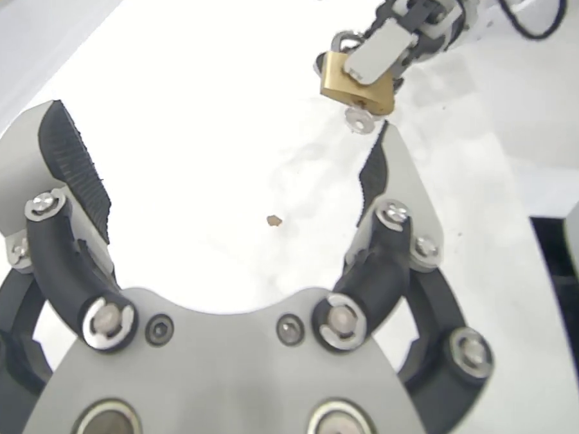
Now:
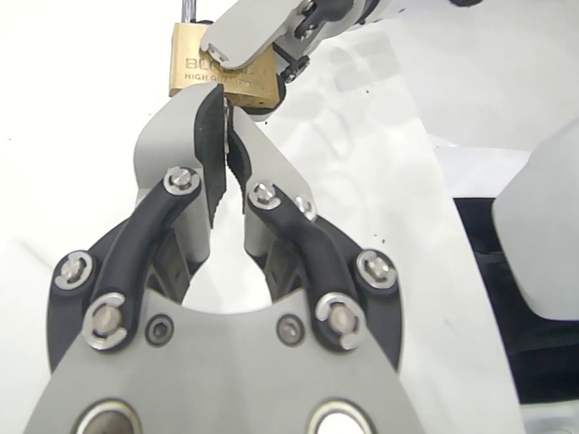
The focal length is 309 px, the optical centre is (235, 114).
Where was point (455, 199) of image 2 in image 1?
[531, 217]
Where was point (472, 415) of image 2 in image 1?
[535, 378]
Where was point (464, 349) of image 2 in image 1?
[530, 326]
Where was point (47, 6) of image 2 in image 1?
[164, 30]
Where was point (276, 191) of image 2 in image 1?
moved
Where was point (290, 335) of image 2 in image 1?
on the gripper
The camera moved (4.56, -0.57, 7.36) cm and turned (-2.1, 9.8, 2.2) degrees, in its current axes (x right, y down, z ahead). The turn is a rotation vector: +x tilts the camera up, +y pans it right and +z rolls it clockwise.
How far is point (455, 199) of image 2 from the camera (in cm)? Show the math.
Match in image 1: (531, 217)
Lens distortion: too large to triangulate
Estimated depth ~ 54.8 cm
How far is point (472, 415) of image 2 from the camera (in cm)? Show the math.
Match in image 1: (535, 378)
Lens distortion: too large to triangulate
Estimated depth ~ 16.9 cm
